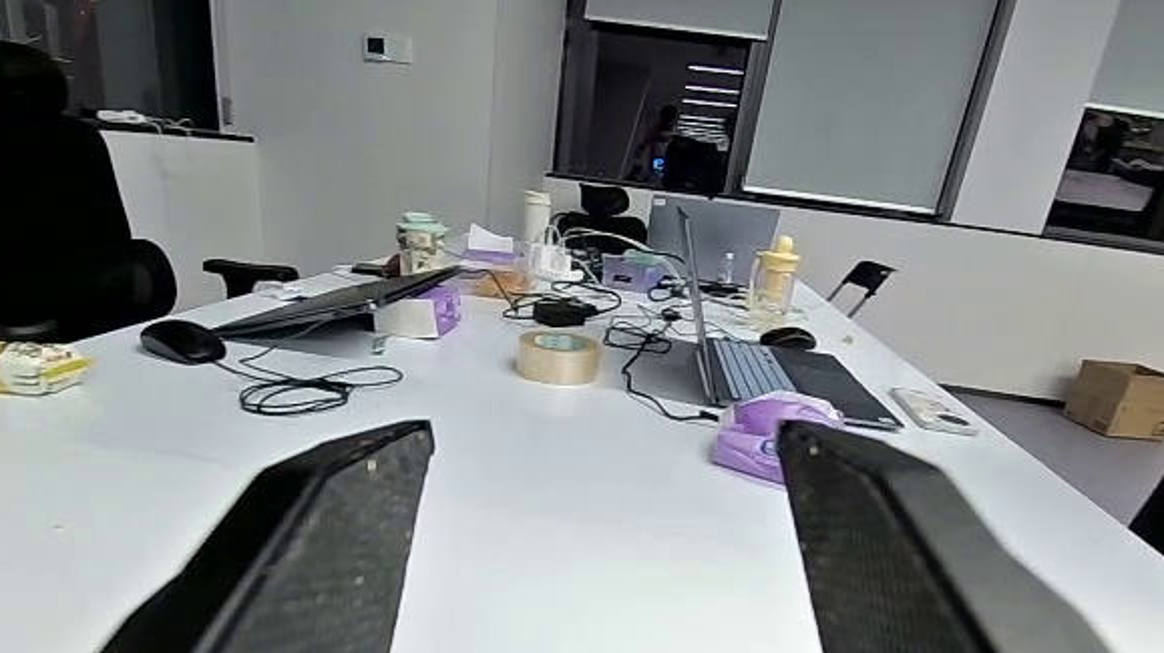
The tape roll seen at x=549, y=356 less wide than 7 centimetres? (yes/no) No.
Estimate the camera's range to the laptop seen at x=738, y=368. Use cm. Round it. 88 centimetres.
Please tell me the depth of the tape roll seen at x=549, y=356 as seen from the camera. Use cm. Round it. 77 centimetres.
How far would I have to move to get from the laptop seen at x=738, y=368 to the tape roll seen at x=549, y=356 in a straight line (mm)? 286 millimetres.
